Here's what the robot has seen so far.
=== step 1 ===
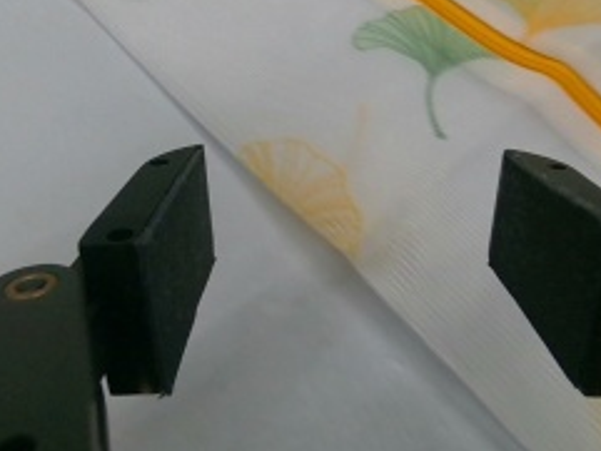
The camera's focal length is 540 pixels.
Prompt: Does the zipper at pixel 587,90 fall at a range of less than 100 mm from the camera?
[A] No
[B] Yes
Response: [A] No

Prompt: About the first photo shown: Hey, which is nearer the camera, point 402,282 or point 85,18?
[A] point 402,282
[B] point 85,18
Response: [A] point 402,282

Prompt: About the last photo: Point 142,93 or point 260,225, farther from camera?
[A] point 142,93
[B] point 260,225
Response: [A] point 142,93

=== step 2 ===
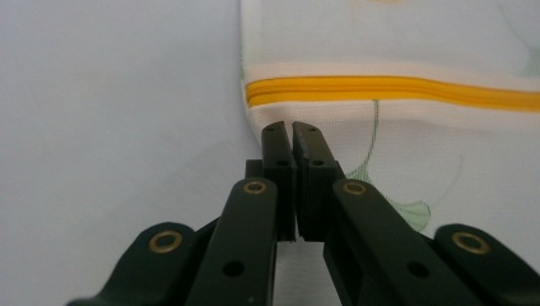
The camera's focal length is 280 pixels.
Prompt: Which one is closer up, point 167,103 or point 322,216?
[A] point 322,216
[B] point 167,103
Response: [A] point 322,216

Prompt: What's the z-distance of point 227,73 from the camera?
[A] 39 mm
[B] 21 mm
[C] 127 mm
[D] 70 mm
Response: [C] 127 mm

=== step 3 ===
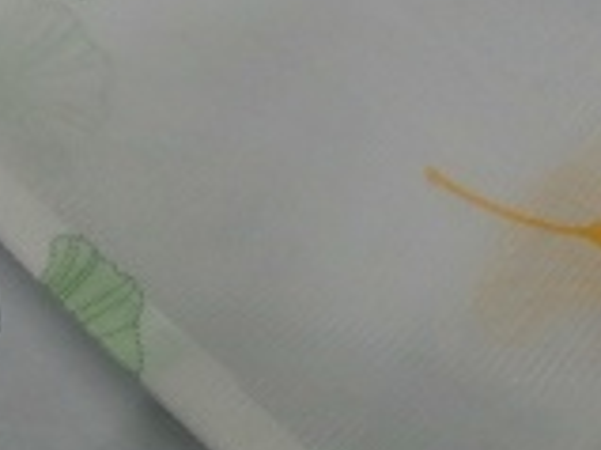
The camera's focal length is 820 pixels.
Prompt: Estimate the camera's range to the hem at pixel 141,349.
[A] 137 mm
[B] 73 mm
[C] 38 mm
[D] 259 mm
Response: [A] 137 mm

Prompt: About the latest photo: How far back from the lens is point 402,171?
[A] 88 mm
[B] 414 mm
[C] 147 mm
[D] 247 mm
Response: [C] 147 mm

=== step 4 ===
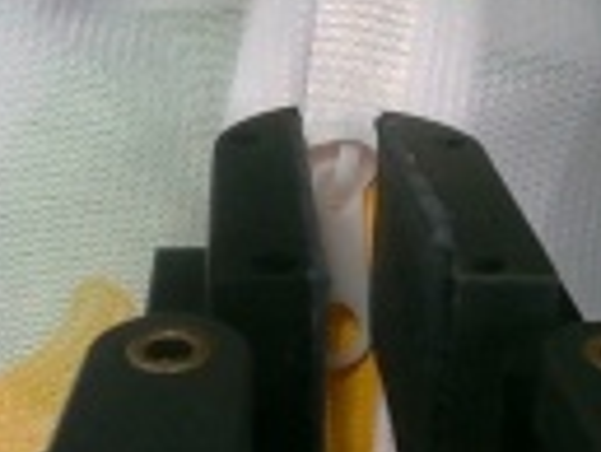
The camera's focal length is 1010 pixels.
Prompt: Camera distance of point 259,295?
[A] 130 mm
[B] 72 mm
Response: [B] 72 mm

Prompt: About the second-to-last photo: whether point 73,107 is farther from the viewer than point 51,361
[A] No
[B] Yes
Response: [B] Yes

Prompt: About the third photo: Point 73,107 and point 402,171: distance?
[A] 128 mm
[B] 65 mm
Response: [B] 65 mm

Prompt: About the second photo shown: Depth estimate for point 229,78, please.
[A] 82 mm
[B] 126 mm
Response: [B] 126 mm

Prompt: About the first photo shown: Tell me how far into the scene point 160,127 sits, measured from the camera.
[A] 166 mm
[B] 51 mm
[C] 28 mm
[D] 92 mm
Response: [A] 166 mm

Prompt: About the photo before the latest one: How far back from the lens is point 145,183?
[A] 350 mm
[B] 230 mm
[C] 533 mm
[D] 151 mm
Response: [D] 151 mm

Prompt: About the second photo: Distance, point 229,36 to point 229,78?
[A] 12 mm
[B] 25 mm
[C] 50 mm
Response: [B] 25 mm

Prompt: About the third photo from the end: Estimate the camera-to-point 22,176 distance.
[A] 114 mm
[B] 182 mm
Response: [A] 114 mm

